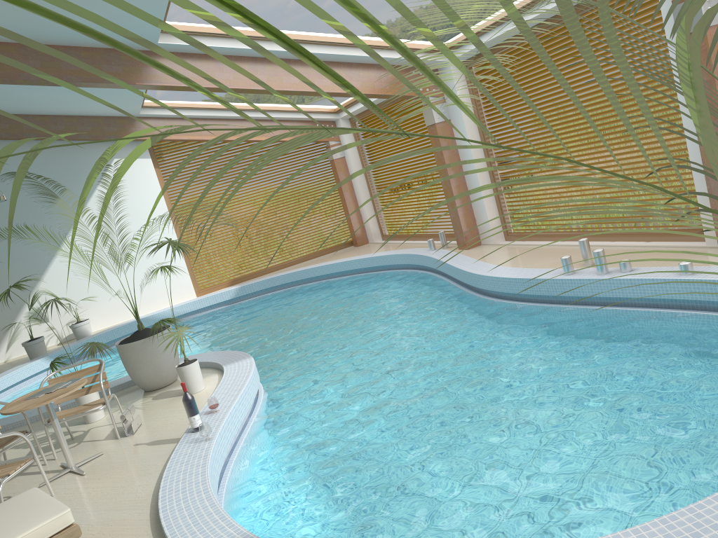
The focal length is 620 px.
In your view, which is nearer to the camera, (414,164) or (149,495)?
(149,495)

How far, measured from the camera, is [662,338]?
531 cm

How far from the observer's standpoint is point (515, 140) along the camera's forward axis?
980 cm

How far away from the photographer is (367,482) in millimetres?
4312

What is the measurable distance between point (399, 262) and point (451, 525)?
8479mm

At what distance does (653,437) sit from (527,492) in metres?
0.90

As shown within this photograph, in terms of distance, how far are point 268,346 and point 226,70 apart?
4.03 meters

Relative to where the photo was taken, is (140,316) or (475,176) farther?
(140,316)

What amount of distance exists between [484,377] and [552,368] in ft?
1.95

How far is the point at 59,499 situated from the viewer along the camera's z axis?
485 centimetres

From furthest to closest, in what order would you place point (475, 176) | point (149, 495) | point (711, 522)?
1. point (475, 176)
2. point (149, 495)
3. point (711, 522)

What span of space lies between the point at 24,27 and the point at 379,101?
7026 mm

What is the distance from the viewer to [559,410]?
4.57 m

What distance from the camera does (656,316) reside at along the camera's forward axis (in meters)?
5.85

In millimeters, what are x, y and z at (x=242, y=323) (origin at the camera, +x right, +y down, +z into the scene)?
(-2091, 986, 11138)

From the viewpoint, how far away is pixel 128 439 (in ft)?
19.1

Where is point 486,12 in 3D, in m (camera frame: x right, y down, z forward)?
(3.53, -7.06, 17.13)

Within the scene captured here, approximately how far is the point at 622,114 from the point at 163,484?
4.53m

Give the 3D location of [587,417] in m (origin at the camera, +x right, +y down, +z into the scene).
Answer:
(1.60, 1.04, 4.35)

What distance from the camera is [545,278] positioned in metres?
7.02

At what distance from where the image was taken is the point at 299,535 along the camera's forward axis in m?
3.89

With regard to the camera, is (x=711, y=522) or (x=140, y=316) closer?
(x=711, y=522)

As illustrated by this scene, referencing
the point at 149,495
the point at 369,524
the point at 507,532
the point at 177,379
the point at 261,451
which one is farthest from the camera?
the point at 177,379
